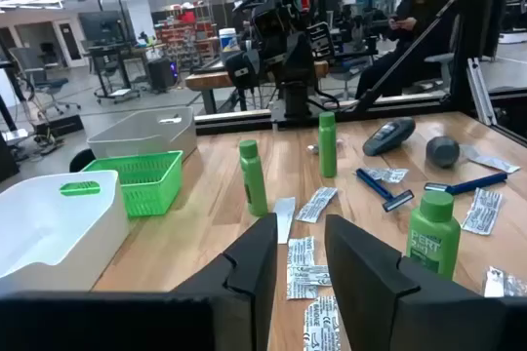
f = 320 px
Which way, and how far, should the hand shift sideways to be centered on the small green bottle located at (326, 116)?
2.5 inches right
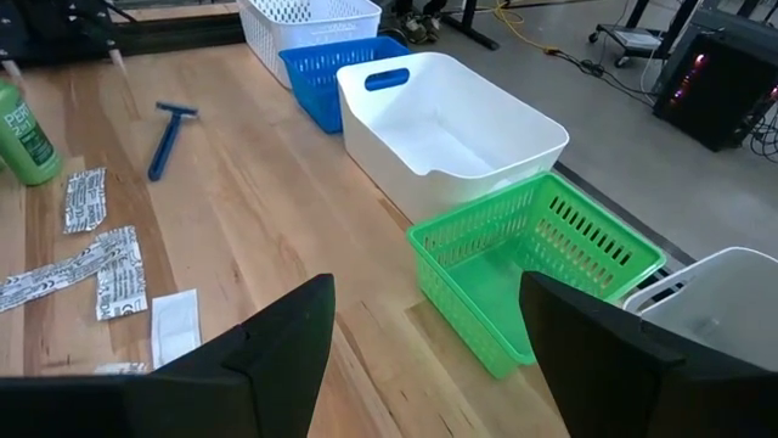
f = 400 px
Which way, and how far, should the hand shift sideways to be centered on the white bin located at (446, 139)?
1.8 inches right
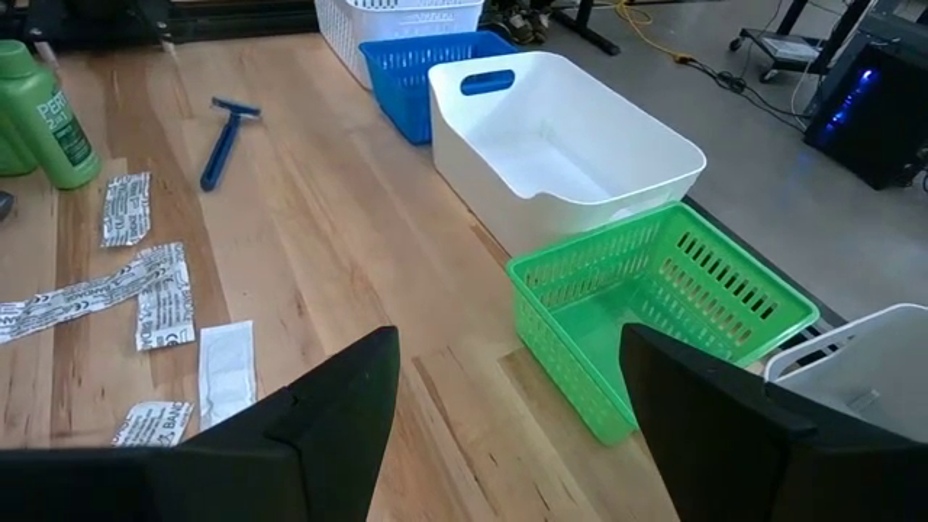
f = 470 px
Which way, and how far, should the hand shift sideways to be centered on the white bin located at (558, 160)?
2.8 inches right
